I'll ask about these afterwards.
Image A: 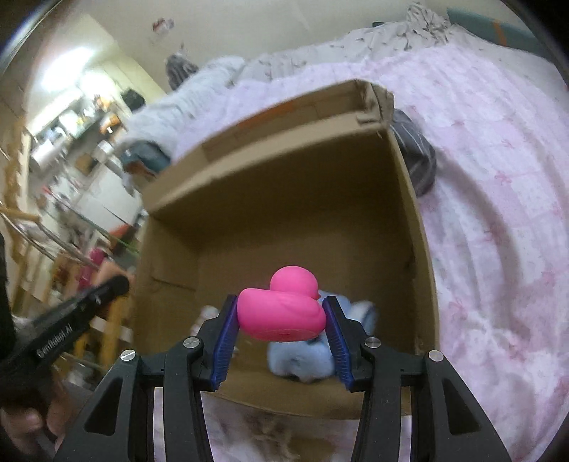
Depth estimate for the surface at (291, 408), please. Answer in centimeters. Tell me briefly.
10.9 centimeters or so.
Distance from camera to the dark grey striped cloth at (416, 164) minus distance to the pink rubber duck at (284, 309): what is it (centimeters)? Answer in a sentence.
It's 9.0 centimeters deeper.
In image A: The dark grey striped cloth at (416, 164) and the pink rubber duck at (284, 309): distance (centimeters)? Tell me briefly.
roughly 20.2 centimeters
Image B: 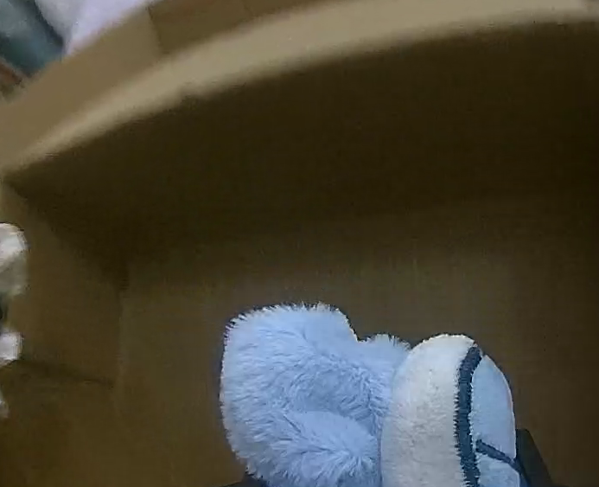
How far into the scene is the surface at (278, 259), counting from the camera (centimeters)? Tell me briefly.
Approximately 26.6 centimeters.
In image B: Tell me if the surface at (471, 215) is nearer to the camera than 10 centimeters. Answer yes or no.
no
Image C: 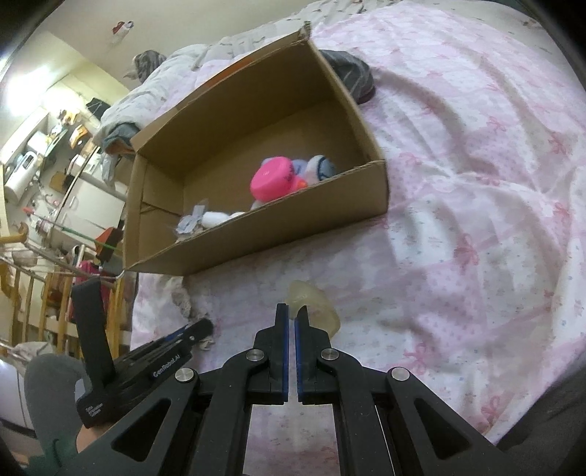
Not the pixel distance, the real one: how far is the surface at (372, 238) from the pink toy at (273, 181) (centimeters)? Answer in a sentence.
That's roughly 9.5 centimeters.
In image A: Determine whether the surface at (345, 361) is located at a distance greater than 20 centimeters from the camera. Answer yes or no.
no
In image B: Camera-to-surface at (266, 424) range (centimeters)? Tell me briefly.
9.3 centimeters, roughly.
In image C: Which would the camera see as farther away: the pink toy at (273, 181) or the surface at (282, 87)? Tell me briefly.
The surface at (282, 87), I'd say.
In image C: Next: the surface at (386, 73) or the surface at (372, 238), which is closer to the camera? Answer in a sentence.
That would be the surface at (372, 238).
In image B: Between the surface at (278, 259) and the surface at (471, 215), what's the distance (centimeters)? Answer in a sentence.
It's about 9.7 centimeters.
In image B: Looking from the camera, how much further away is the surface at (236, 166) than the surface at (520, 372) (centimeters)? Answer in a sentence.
The surface at (236, 166) sits 2.9 centimeters further back.
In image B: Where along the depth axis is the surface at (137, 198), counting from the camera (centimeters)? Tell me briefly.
Around 25.2 centimeters.
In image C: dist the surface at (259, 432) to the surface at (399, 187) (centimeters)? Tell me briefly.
Around 26.2 centimeters.
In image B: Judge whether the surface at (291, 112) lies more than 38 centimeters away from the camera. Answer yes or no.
no
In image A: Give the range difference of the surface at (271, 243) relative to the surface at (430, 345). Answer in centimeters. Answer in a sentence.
It's 17.6 centimeters farther away.
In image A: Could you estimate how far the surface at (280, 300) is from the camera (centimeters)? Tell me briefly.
Around 10.0 centimeters.
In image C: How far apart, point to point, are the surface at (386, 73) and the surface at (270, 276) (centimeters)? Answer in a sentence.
They're about 34.0 centimeters apart.
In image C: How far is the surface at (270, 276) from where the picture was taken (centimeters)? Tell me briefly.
21.6 centimeters or so.
